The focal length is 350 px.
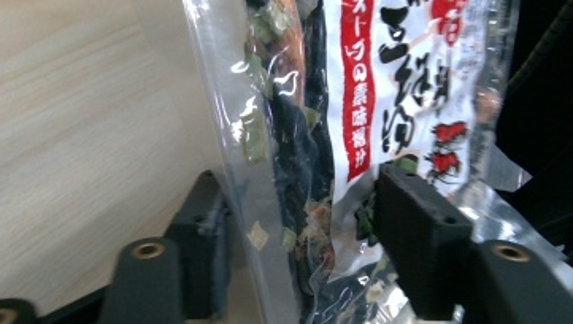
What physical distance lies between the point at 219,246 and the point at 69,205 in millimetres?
78

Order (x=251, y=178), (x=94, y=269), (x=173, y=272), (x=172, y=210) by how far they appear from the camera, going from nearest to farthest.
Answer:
(x=173, y=272)
(x=251, y=178)
(x=94, y=269)
(x=172, y=210)

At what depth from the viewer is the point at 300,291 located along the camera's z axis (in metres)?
0.119

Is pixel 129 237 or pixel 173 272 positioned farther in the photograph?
pixel 129 237

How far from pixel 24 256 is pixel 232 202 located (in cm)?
7.7

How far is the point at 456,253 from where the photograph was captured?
0.074 meters

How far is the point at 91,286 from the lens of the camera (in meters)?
0.114

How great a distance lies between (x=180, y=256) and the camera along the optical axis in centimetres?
7.1

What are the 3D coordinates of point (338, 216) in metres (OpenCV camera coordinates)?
(0.016, 0.017, 0.105)

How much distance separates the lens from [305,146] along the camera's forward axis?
93 mm

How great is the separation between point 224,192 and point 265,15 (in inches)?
1.76

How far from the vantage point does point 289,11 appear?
8.4cm

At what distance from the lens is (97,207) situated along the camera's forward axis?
0.415 feet

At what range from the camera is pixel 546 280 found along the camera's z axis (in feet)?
0.195

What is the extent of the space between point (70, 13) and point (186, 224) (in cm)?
14.6

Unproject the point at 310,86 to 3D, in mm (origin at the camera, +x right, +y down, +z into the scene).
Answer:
(6, -19, 90)

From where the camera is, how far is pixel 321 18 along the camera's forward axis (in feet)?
0.288

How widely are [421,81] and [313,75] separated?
60 mm

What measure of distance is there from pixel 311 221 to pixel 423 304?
35 mm

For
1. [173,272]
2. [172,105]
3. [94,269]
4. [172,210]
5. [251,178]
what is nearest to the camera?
[173,272]

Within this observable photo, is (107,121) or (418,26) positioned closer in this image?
(418,26)

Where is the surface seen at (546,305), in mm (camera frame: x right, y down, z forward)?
(40, 22, 53)
